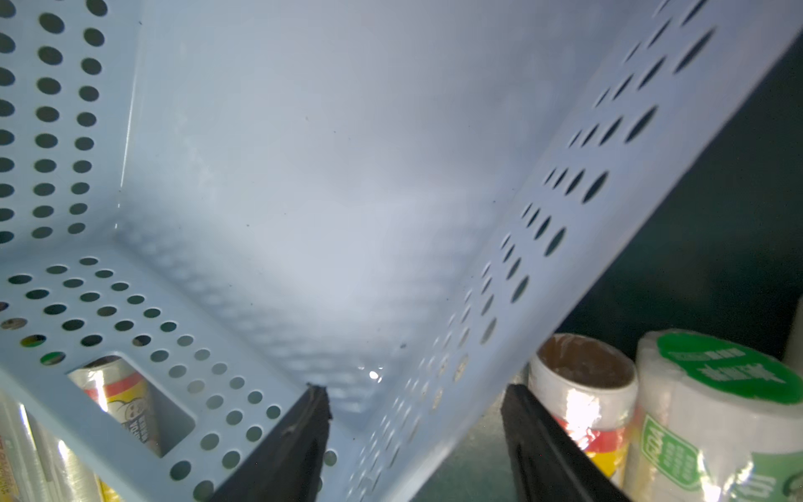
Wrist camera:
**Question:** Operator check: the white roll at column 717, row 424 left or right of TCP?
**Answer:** Right.

